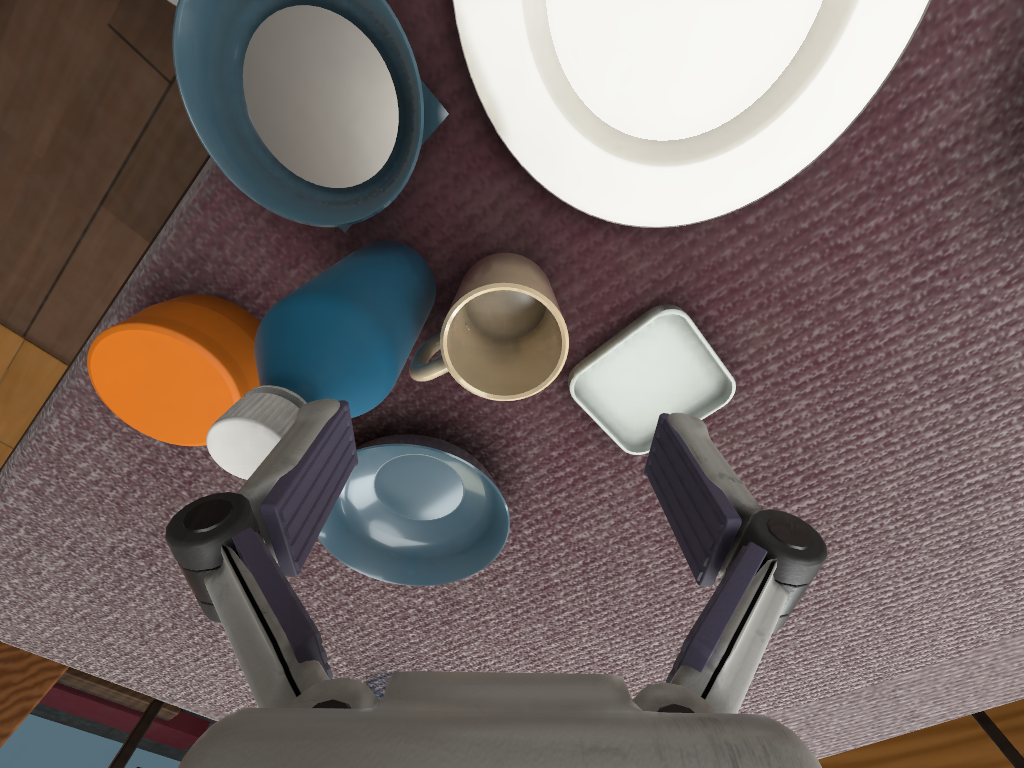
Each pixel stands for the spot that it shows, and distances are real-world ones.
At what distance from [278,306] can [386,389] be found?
6.0cm

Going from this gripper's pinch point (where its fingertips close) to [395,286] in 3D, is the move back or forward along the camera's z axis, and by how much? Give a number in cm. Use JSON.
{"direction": "forward", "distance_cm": 9.9}

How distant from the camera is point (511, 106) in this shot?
247mm

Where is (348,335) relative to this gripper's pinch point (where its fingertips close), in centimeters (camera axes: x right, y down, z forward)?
(-7.0, -3.8, 4.7)

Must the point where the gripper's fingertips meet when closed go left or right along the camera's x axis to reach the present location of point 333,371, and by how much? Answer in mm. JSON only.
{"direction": "left", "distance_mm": 73}

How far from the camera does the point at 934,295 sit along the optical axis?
324 mm

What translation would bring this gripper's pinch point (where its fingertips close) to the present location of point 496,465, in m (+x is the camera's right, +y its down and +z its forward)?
(-0.013, 0.063, 0.269)

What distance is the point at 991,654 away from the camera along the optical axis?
58.2cm

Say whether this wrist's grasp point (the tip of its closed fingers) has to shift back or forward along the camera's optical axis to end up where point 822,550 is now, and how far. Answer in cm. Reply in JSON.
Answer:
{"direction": "back", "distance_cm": 5.0}

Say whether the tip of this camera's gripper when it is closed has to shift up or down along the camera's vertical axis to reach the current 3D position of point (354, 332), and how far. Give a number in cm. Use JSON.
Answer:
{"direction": "up", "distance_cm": 4.0}

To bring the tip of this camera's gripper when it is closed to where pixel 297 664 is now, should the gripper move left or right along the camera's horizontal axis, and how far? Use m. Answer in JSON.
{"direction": "left", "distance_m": 0.032}

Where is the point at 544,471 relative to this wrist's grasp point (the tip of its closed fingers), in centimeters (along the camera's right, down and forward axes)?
(3.5, 6.9, 27.4)

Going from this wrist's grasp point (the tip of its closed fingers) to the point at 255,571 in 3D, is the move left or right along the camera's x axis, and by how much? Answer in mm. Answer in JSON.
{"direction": "left", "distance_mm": 44}

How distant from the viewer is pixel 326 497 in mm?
113

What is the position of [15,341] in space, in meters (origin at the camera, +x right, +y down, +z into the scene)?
(-1.372, -0.117, 1.144)

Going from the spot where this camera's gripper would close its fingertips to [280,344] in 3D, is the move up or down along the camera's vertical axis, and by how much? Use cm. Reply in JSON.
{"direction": "up", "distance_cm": 3.4}

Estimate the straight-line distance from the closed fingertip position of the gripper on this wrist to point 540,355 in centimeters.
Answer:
15.7

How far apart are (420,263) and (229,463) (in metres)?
0.188

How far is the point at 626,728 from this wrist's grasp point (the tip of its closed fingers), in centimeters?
9.2

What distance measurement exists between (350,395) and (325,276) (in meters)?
0.071
